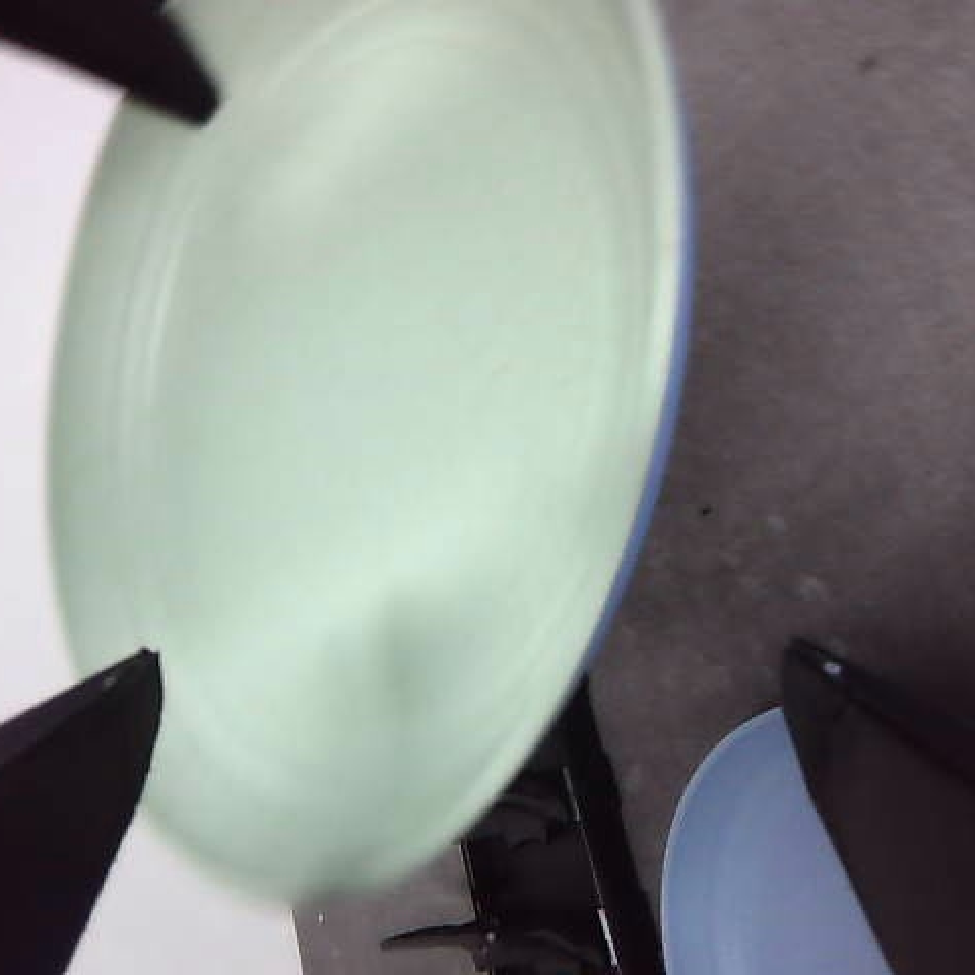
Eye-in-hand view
**Question:** Which way should the camera pan to push the blue plate at (764, 866) out of the frame as quickly as possible: left or right?
1: right 2: left
**Answer:** 2

**Question:** Turn this picture through a full turn: is the blue plate at (764, 866) then on the right or left of it?
1: right 2: left
**Answer:** 1

